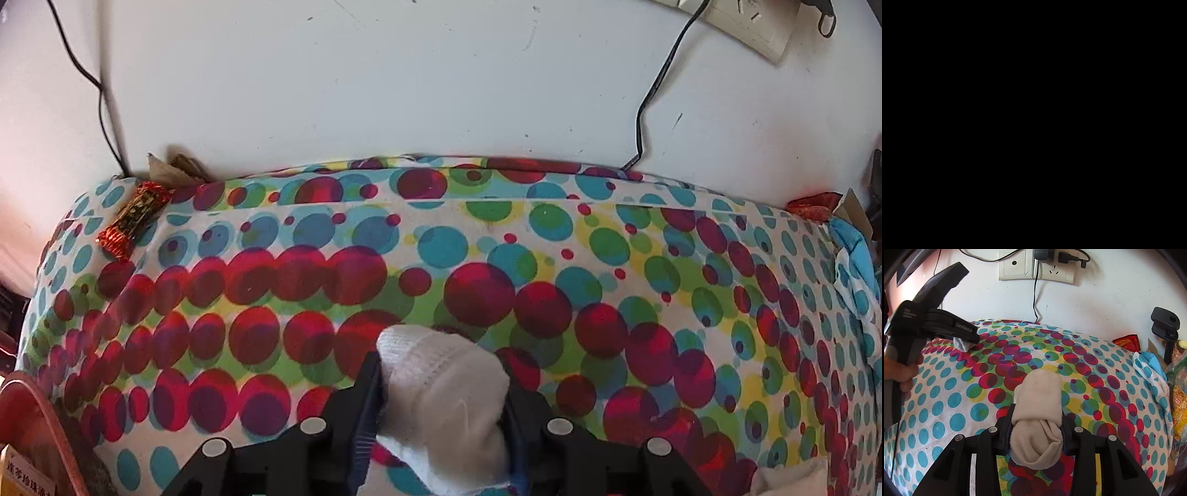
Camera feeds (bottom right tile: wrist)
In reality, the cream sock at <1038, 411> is 3.7 centimetres wide.
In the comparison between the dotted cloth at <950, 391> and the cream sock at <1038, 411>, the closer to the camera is the cream sock.
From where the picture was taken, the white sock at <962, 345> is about 17.0 centimetres away.
